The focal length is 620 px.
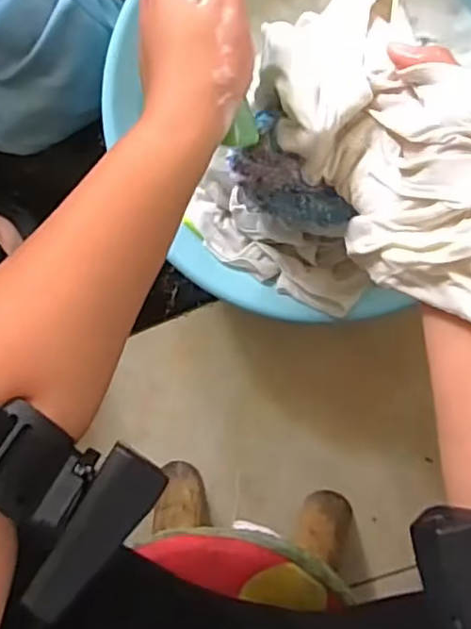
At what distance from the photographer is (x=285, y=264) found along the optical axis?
0.518 metres

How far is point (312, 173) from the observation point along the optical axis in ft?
1.119

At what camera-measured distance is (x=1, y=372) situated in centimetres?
24.3

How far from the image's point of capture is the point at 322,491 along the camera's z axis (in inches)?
26.63

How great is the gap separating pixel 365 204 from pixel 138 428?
1.352 ft

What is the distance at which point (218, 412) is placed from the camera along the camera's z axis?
2.181 ft

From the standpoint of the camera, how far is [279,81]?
322 mm

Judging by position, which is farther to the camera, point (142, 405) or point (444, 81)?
point (142, 405)

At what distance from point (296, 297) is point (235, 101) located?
24.4 cm

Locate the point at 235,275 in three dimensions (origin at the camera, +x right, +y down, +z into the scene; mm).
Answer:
(-1, -36, 521)

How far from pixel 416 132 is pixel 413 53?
41 millimetres

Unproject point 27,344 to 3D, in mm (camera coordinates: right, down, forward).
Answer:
(-81, 10, 247)

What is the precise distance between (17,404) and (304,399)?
436mm

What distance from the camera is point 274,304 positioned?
20.28 inches

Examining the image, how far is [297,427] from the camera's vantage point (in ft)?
2.193

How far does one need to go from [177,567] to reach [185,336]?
0.219 m

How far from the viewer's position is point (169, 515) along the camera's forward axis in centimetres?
61.3

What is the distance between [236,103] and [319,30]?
0.310 feet

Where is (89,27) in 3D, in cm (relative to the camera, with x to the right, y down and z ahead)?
(-12.2, -23.8, 47.4)
